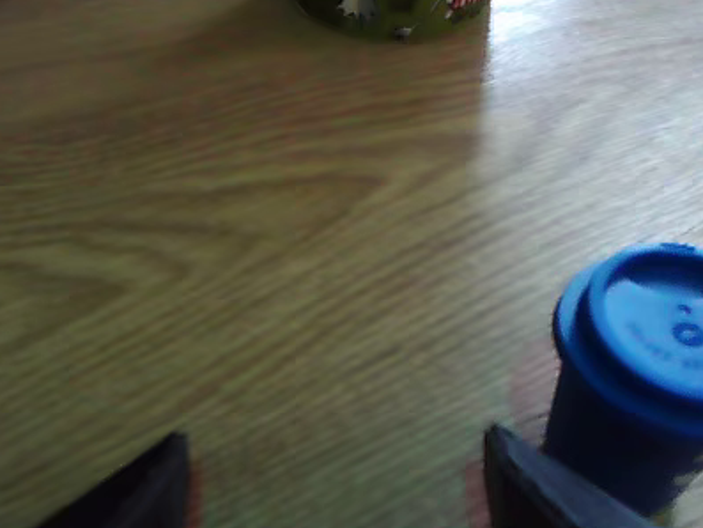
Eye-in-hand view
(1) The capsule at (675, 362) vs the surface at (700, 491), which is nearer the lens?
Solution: The capsule at (675, 362)
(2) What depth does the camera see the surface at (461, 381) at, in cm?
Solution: Approx. 16.5 cm
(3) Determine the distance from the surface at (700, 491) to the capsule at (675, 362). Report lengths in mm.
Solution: Approx. 46 mm
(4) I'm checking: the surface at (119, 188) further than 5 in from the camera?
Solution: Yes
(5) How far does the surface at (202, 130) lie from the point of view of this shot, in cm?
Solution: Approx. 22.3 cm
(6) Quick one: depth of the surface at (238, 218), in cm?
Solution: Approx. 19.7 cm
